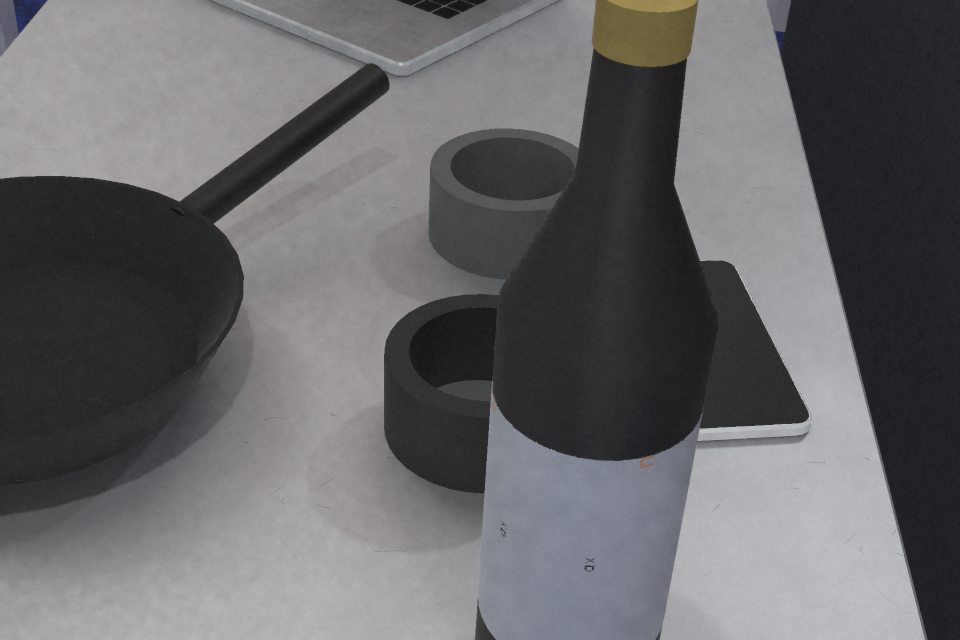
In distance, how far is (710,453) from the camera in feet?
2.265

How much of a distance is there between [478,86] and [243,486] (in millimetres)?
454

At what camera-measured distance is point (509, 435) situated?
1.554ft

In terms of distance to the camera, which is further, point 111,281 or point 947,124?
point 947,124

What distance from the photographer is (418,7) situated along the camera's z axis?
43.07 inches

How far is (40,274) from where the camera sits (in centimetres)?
78.3

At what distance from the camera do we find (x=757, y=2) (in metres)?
1.168

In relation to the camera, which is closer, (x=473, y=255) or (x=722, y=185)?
(x=473, y=255)

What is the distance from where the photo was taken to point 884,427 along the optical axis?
1593 millimetres

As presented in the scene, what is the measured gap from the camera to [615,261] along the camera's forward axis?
0.428 metres

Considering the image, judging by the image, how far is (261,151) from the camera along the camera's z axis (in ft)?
2.645

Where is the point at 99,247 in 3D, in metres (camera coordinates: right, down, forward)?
(-0.223, -0.042, 0.793)

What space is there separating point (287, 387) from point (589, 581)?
0.272 m

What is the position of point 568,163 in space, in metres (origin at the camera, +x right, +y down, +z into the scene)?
(0.055, -0.096, 0.836)

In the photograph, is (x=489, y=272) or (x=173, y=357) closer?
(x=173, y=357)

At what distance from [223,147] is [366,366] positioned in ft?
0.853

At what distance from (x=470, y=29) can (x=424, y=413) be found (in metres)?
0.506

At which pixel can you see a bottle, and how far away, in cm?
(601,362), 43.6 cm
